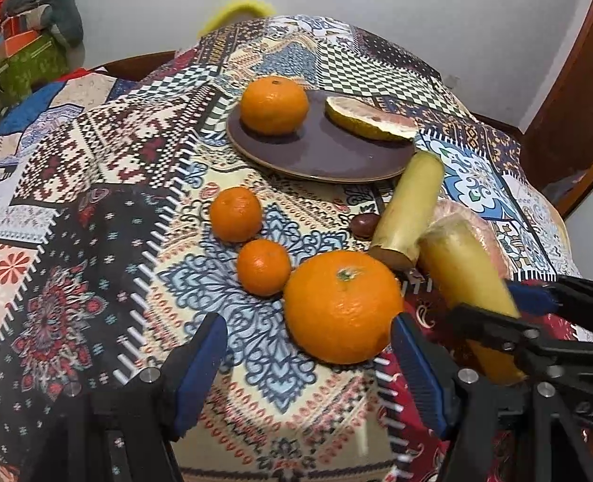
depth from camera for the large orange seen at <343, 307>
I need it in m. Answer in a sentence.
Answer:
The large orange seen at <343, 307> appears at a camera distance of 0.132 m.
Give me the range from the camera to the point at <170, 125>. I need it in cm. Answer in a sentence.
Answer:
The point at <170, 125> appears at a camera distance of 25.3 cm.
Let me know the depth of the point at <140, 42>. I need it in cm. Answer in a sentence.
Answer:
The point at <140, 42> lies at roughly 106.8 cm from the camera.
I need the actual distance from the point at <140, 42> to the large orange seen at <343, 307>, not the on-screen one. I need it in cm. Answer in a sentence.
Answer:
The real-world distance between the point at <140, 42> and the large orange seen at <343, 307> is approximately 163.3 cm.
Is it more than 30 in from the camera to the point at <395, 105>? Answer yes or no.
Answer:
no
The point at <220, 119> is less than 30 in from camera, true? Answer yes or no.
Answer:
yes
